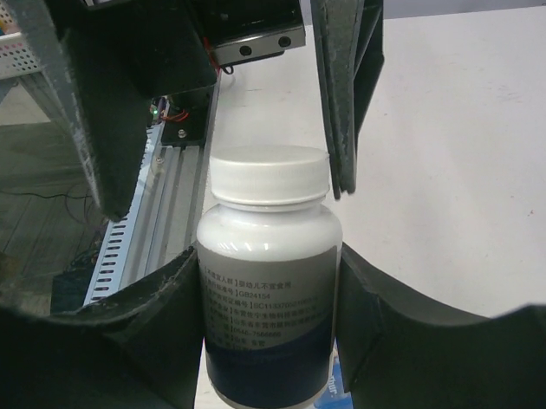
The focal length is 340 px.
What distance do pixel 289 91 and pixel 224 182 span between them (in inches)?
20.39

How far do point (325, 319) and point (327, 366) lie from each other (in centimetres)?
2.1

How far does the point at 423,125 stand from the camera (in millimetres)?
506

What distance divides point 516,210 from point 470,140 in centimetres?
12.4

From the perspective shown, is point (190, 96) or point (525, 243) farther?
point (190, 96)

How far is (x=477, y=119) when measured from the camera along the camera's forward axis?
0.505 meters

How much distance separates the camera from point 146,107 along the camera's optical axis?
17.2cm

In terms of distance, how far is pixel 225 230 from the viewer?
0.102m

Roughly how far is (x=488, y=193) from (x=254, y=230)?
43.2 centimetres

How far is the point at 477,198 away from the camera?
42.4 cm

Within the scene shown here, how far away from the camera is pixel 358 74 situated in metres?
0.148

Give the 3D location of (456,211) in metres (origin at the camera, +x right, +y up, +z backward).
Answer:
(0.227, -0.009, -0.414)

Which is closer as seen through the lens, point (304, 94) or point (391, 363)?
point (391, 363)

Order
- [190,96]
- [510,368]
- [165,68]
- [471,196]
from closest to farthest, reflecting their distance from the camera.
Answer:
1. [510,368]
2. [165,68]
3. [471,196]
4. [190,96]

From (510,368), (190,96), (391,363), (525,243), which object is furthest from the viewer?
(190,96)

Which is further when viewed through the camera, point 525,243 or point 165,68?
point 525,243

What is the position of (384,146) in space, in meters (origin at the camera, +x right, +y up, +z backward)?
(0.161, 0.085, -0.488)

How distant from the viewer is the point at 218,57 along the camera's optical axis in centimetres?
17.4

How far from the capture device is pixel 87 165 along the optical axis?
0.426 feet

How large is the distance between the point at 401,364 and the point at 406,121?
19.96 inches

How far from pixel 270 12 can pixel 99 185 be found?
11.5 cm

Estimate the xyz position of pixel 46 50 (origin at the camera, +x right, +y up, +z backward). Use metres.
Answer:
(-0.084, 0.057, -0.125)

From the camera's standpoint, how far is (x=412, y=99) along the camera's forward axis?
542mm
